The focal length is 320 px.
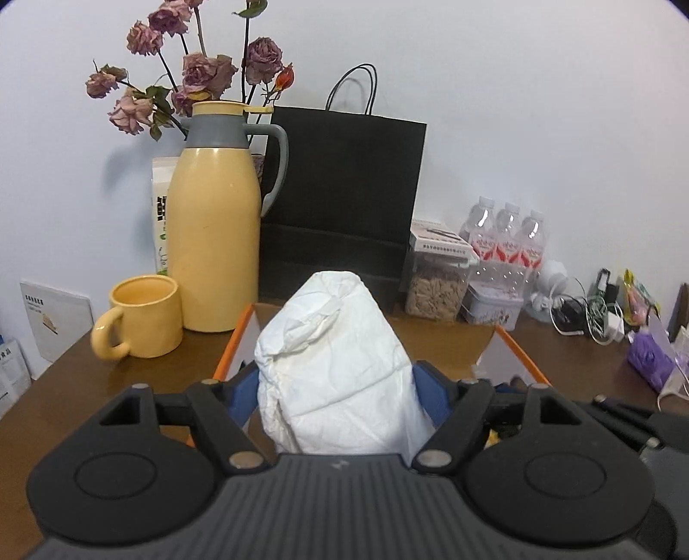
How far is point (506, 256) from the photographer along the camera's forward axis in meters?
0.592

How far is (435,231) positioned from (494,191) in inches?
7.61

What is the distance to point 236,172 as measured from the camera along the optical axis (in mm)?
381

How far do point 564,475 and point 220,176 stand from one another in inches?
16.47

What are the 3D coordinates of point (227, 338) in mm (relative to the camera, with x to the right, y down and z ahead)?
(-159, 72, 424)

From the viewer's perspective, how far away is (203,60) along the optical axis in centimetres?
33.2

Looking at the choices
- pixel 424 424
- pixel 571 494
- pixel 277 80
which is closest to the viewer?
pixel 571 494

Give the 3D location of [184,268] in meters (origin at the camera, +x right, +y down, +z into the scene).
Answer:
(-0.208, -0.025, 0.391)

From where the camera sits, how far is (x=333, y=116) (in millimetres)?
468

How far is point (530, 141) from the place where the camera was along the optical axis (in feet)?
1.804

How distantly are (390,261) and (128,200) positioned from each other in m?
0.619

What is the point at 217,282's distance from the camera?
1.336ft

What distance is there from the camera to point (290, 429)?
117 millimetres

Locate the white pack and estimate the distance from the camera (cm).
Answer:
[332, 371], 13.1 cm

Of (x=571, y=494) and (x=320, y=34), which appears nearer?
(x=571, y=494)

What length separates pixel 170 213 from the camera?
14.82 inches

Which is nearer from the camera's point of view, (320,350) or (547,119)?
(320,350)

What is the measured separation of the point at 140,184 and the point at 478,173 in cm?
74.6
